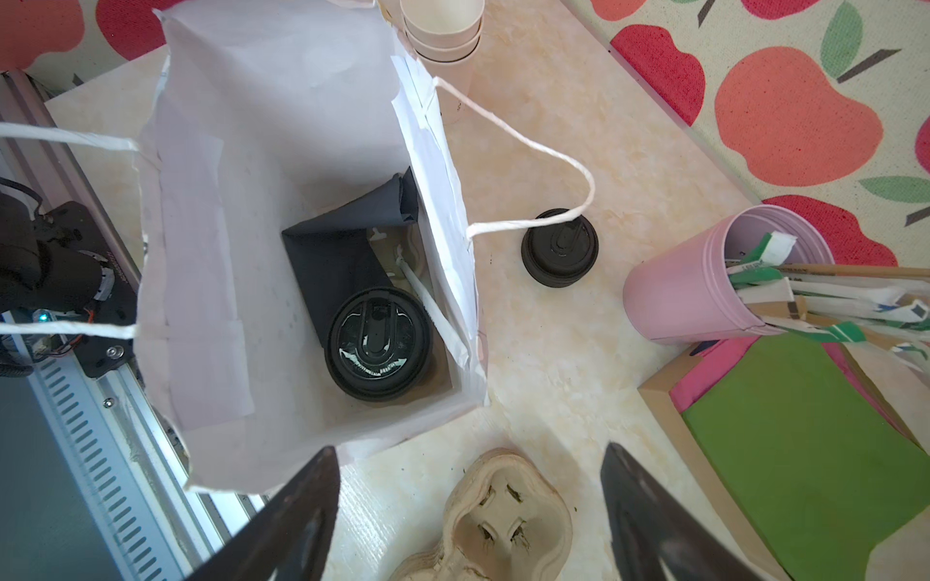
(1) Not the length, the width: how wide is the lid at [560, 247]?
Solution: Roughly 0.089 m
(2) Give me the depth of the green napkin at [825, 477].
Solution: Roughly 0.346 m
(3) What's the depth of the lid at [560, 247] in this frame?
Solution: Roughly 0.388 m
